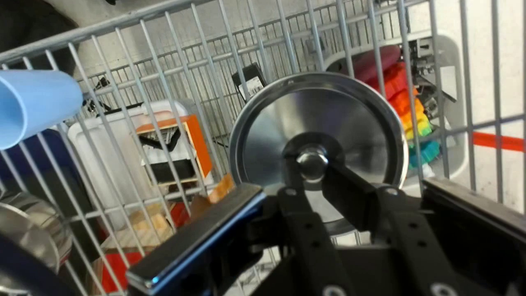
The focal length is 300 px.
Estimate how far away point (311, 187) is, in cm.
19.3
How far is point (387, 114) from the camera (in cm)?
17.7
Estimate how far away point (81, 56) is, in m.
0.955
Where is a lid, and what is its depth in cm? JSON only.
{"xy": [317, 111], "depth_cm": 18.1}
